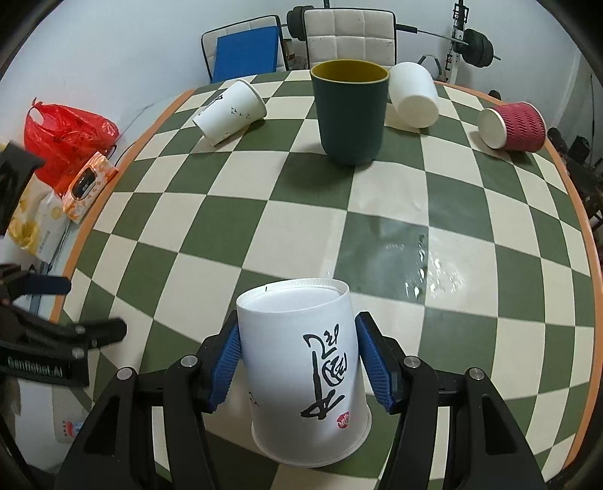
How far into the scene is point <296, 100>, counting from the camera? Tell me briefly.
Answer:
Relative to the camera, point <296, 100> sits at a depth of 0.346m.
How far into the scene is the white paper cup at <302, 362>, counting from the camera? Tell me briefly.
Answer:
Relative to the camera, the white paper cup at <302, 362> sits at a depth of 0.089m.
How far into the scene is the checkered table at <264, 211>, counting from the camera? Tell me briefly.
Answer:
Relative to the camera, the checkered table at <264, 211> sits at a depth of 0.251m.
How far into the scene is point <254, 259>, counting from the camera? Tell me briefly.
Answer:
Relative to the camera, point <254, 259> sits at a depth of 0.228m.
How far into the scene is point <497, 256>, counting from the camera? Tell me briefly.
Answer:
Relative to the camera, point <497, 256> sits at a depth of 0.188m.
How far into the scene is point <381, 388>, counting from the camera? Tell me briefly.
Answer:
Relative to the camera, point <381, 388> sits at a depth of 0.071m.
